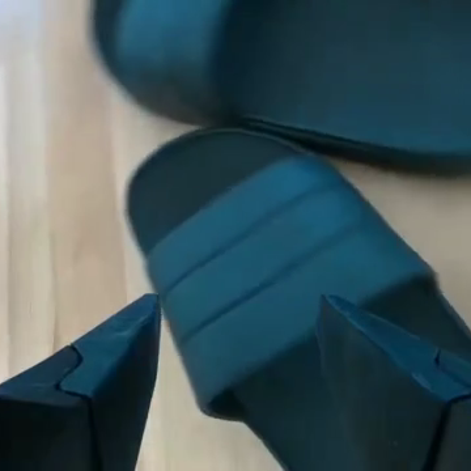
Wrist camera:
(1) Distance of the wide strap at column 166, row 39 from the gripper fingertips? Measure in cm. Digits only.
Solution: 14.5
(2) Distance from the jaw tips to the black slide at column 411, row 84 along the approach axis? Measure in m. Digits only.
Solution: 0.103
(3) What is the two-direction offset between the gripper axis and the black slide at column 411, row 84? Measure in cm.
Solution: 8.2 right and 5.7 up
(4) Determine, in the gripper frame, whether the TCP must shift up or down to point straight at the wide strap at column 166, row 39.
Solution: up
